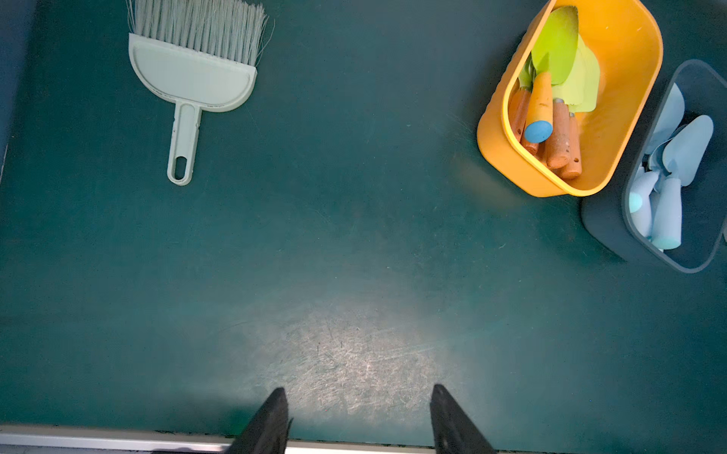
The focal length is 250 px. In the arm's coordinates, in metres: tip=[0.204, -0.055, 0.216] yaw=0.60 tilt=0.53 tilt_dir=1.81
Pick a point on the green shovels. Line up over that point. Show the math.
Green shovels: at (559, 42)
Going straight down, the gripper lands at: (324, 289)
Gap right in the picture ≈ 0.289 m
Gap up in the picture ≈ 0.288 m
Picture right, in the arm's axes = (cos(yaw), sin(yaw)) = (cos(0.60), sin(0.60)) = (0.825, 0.565)
Picture up, in the arm's axes = (-sin(yaw), cos(yaw)) = (-0.565, 0.825)
Move = gap right × picture right + gap up × picture up = 0.289 × (0.825, 0.565) + 0.288 × (-0.565, 0.825) = (0.076, 0.401) m
Goal = tip + move = (0.204, -0.055) + (0.076, 0.401) = (0.280, 0.346) m
Distance to move = √(0.076² + 0.401²) = 0.408 m
Lined up to begin with (within 0.02 m)? 0.408 ≥ 0.02, so no
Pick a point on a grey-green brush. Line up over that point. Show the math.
Grey-green brush: at (192, 75)
Going straight down, the gripper lands at: (324, 289)
Gap right in the picture ≈ -0.137 m
Gap up in the picture ≈ 0.215 m
Picture right, in the arm's axes = (cos(yaw), sin(yaw)) = (cos(0.60), sin(0.60)) = (0.825, 0.565)
Picture up, in the arm's axes = (-sin(yaw), cos(yaw)) = (-0.565, 0.825)
Move = gap right × picture right + gap up × picture up = -0.137 × (0.825, 0.565) + 0.215 × (-0.565, 0.825) = (-0.234, 0.100) m
Goal = tip + move = (0.204, -0.055) + (-0.234, 0.100) = (-0.030, 0.045) m
Distance to move = √((-0.234)² + 0.100²) = 0.254 m
Lined up to begin with (within 0.02 m)? 0.254 ≥ 0.02, so no
